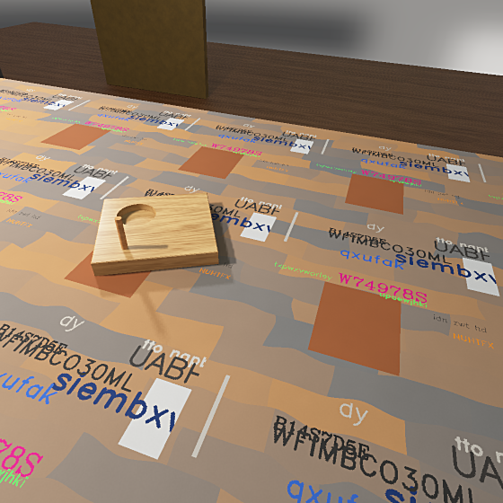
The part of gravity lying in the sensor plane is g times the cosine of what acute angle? 40 deg.
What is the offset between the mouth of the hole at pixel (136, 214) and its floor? 6 mm.
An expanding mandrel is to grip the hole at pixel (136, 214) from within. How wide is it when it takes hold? 29 mm.
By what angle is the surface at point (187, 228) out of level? 0 deg.
